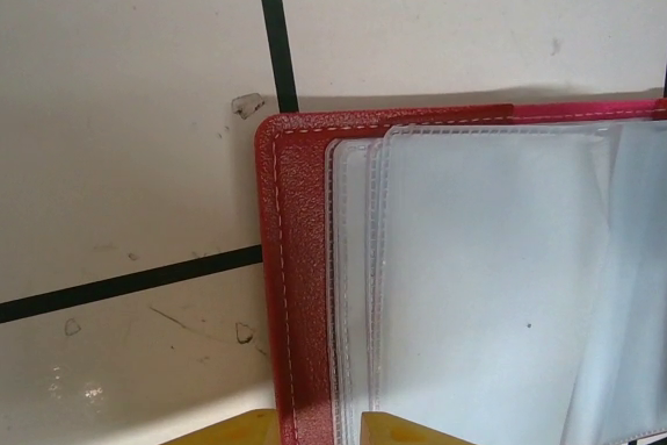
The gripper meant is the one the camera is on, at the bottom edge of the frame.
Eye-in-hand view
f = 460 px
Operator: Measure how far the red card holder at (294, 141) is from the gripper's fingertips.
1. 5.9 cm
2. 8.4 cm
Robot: 1
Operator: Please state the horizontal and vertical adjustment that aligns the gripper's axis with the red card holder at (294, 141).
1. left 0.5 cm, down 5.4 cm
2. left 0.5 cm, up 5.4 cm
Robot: 2
